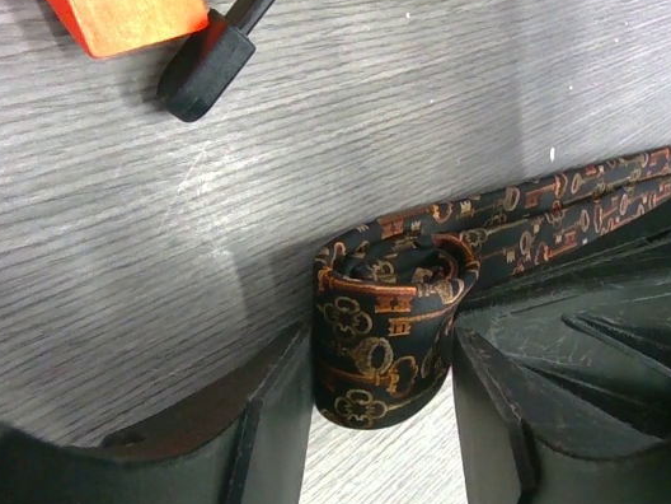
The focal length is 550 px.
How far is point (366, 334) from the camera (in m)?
0.127
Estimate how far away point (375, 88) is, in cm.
15.5
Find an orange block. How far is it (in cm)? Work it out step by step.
Location: (126, 4)
Endpoints: (54, 8), (206, 8)
Size in pixels = 206 − 54 = 152 px
True size ≈ 2.5 cm
Distance = focal length × true size / size in pixels = 550 × 2.5 / 152 = 9.0 cm
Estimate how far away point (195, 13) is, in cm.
10.3
